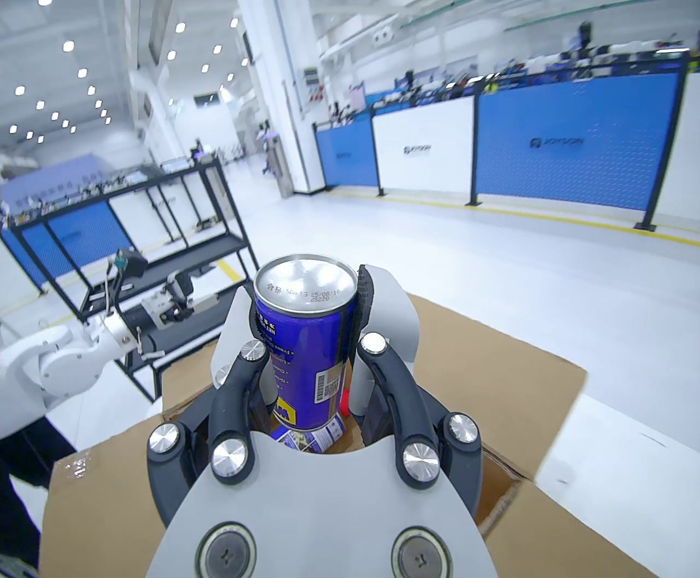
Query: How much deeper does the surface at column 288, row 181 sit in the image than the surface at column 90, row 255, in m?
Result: 2.10
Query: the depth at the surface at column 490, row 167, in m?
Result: 2.51
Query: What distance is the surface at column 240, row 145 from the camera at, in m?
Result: 5.30
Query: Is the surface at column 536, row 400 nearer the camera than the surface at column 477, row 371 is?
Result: yes
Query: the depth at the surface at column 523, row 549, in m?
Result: 0.16
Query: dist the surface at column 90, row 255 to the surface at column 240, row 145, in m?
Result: 3.64
